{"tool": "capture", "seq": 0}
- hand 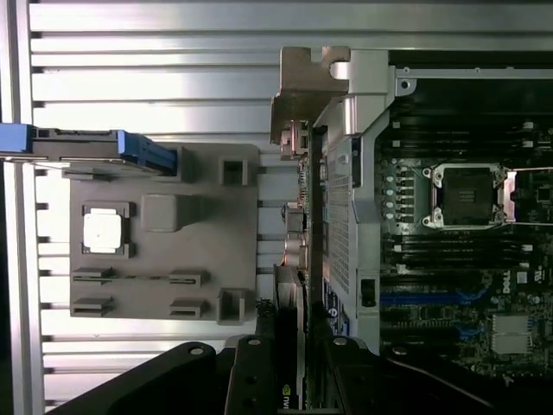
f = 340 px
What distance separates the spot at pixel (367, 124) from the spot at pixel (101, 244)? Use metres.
0.312 metres.
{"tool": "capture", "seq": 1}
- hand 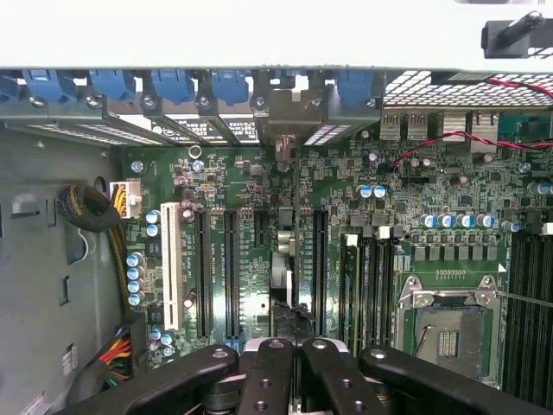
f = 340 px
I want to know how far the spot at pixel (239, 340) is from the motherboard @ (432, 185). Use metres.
0.175 metres.
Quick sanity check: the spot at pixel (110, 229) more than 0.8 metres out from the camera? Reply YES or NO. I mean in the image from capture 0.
NO.
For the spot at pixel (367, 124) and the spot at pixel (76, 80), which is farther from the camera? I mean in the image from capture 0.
The spot at pixel (76, 80).
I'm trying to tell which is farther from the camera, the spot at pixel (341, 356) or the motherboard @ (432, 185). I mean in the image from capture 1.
The motherboard @ (432, 185).
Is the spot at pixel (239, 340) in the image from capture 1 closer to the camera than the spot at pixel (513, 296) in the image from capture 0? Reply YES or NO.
YES.
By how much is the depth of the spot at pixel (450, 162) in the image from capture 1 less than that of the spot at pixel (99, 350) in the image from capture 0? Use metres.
0.171 metres.
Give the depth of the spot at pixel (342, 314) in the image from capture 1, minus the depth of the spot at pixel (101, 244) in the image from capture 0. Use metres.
-0.137 metres.
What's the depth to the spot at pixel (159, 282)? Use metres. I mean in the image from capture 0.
0.395 metres.
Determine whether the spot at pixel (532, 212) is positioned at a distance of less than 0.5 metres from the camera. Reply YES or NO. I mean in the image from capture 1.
YES.
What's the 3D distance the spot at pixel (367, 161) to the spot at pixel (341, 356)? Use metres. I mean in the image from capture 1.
0.159 metres.
